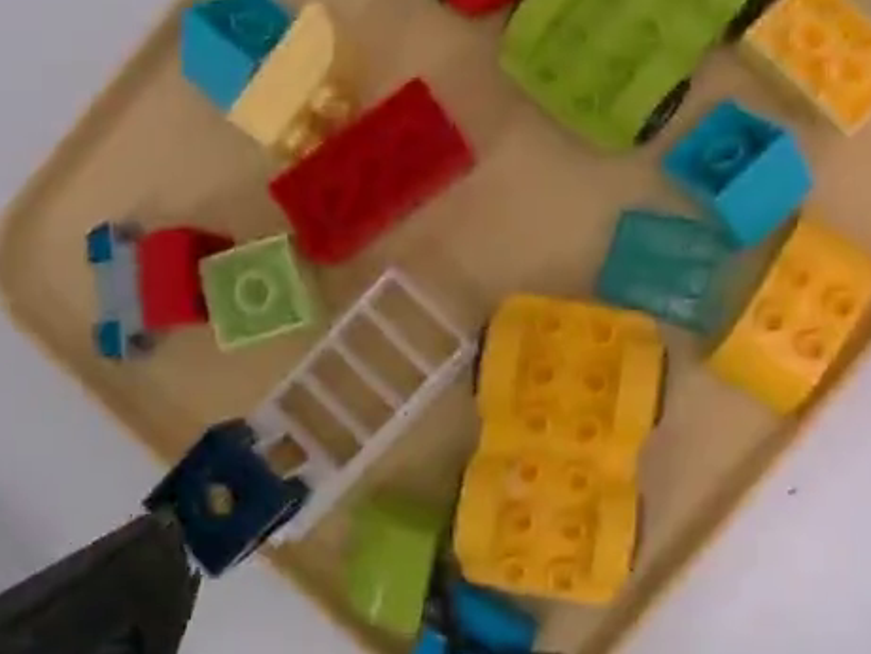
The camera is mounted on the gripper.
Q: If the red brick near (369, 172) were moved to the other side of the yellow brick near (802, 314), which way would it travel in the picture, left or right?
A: right
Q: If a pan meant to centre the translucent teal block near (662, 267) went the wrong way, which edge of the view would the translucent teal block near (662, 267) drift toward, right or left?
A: right
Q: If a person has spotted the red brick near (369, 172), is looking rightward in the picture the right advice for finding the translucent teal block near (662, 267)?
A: yes
